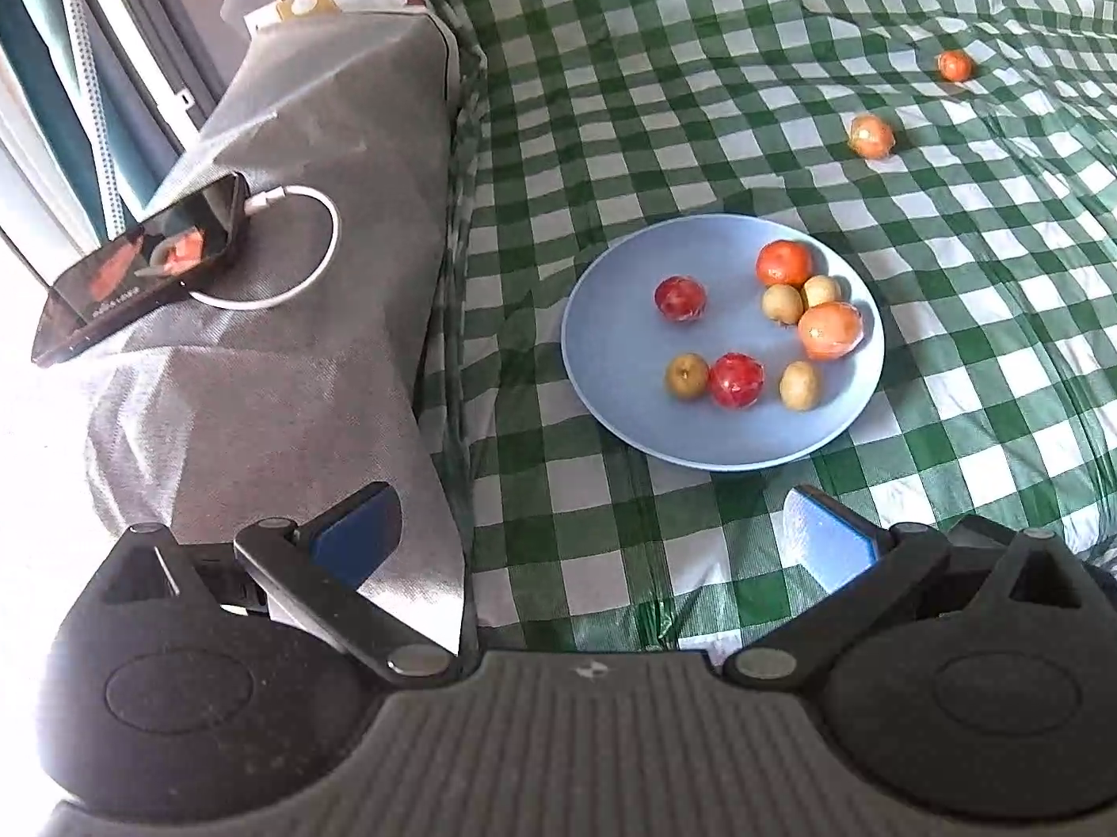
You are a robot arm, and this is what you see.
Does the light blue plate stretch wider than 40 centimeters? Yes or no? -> no
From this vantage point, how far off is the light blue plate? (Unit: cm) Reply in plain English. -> In camera coordinates, the light blue plate has a depth of 36.7 centimeters.
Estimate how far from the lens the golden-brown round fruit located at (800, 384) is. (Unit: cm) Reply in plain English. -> In this image, the depth of the golden-brown round fruit located at (800, 384) is roughly 31.5 centimeters.
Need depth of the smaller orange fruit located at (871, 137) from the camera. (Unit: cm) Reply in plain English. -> Along the camera's viewing axis, the smaller orange fruit located at (871, 137) is 44.5 centimeters out.
